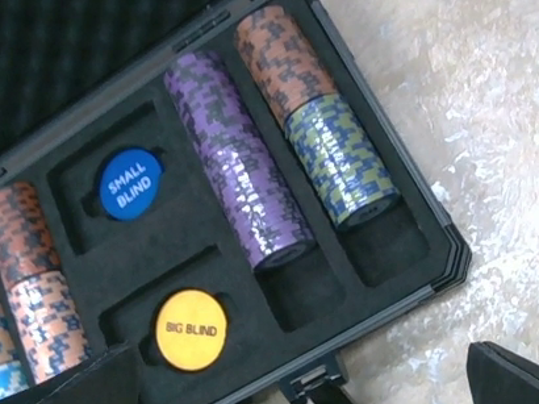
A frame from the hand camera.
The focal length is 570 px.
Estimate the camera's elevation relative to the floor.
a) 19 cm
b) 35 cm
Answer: b
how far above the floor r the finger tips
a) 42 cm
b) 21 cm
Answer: b
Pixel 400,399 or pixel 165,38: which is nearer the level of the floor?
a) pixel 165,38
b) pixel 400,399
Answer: b
